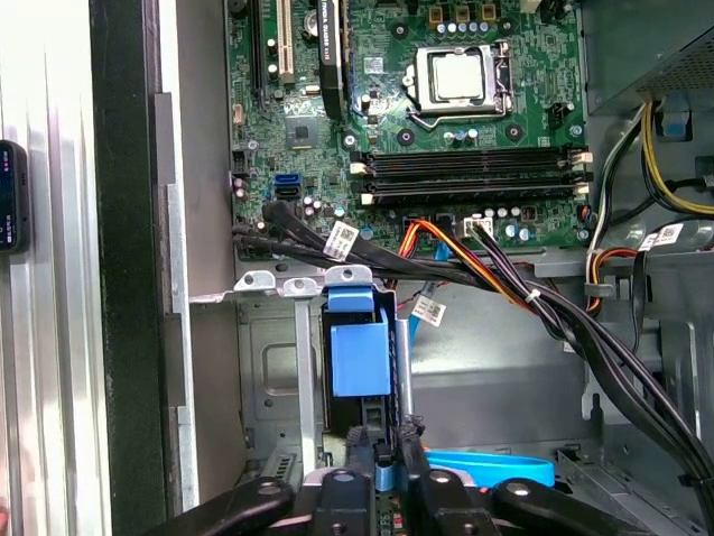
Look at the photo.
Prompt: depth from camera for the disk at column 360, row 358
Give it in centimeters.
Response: Approx. 15.6cm

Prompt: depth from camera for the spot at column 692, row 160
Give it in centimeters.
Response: Approx. 31.6cm

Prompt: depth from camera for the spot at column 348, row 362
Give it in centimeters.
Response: Approx. 15.6cm

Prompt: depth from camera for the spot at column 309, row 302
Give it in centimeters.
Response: Approx. 16.7cm

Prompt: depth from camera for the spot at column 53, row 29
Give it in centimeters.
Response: Approx. 32.3cm

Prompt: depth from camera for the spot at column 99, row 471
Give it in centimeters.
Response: Approx. 31.5cm

